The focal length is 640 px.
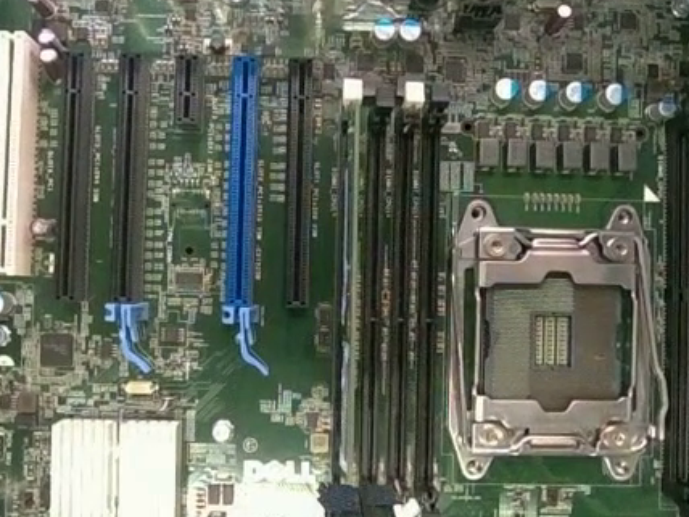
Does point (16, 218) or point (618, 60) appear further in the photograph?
point (618, 60)

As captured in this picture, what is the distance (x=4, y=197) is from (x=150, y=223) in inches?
2.00

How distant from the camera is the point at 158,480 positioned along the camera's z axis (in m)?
0.223

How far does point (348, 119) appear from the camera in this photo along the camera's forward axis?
22.4 cm

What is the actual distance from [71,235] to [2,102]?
5.2 centimetres

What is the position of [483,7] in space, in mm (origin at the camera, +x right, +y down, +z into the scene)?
(51, -92, 235)

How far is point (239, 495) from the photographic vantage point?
23.3 cm

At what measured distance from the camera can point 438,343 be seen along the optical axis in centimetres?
23.8

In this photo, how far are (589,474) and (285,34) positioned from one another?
203mm

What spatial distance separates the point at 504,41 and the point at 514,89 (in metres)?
0.023

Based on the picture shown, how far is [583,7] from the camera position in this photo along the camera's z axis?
249 millimetres

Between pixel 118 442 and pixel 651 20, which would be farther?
pixel 651 20

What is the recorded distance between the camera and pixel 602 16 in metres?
0.250

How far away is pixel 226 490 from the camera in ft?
0.762

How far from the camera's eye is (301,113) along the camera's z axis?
0.781 ft

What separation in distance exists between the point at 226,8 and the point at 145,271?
104 mm

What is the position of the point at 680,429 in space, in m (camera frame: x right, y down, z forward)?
(0.127, 0.064, 0.240)

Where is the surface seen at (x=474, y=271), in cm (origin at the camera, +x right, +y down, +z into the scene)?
(4.8, 0.5, 23.9)

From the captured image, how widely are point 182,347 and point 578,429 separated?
0.151m

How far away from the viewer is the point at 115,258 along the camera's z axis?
232 mm
